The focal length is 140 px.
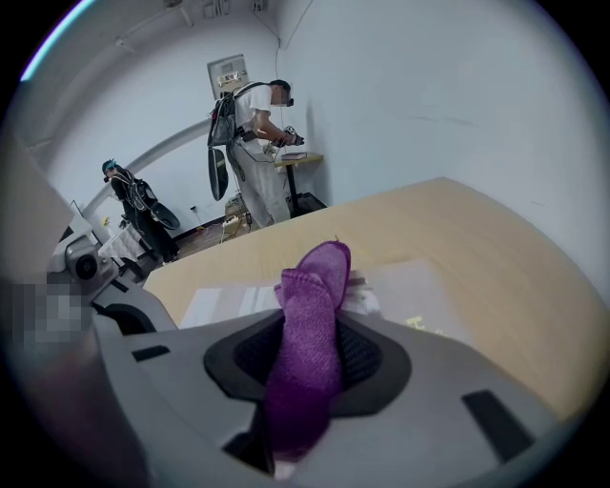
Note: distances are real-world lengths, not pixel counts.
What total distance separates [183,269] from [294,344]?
0.306 meters

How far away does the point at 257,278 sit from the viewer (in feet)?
0.672

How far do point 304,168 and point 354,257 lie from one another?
6.828ft

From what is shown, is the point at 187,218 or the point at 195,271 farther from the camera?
the point at 187,218

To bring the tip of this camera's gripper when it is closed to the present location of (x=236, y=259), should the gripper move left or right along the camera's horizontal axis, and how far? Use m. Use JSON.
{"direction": "left", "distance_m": 0.121}

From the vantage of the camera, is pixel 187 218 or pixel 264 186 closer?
pixel 264 186

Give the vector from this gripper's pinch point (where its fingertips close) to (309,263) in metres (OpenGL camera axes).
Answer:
(0.009, 0.032, -0.022)

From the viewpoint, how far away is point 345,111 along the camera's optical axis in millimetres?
797

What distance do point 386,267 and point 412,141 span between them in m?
0.681

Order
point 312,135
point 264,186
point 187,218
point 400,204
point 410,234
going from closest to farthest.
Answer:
point 410,234 < point 400,204 < point 264,186 < point 312,135 < point 187,218

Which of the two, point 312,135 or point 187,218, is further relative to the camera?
point 187,218

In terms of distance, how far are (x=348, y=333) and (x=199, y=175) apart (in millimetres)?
2549

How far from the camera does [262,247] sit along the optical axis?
0.261 meters

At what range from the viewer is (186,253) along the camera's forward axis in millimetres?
1741

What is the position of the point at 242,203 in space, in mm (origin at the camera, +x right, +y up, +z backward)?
(-925, 520, -1916)

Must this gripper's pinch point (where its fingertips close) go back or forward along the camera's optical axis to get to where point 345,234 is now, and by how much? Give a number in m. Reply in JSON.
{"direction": "forward", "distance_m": 0.146}

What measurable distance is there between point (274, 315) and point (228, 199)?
243.5 centimetres

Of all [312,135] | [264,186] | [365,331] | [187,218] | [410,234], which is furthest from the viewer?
[187,218]

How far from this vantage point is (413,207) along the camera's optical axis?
0.942ft

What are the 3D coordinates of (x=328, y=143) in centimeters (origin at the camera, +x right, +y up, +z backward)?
(20.0, 92.1, -121.4)

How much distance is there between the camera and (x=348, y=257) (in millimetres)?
130

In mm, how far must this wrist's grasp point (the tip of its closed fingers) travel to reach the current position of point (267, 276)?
113

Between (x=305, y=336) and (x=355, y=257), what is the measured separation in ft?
0.513

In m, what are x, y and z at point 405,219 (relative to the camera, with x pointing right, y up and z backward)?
(0.199, 0.041, -0.258)

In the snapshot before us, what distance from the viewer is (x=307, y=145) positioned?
5.517 ft

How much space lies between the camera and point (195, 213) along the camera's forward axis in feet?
6.570

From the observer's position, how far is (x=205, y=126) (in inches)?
55.48
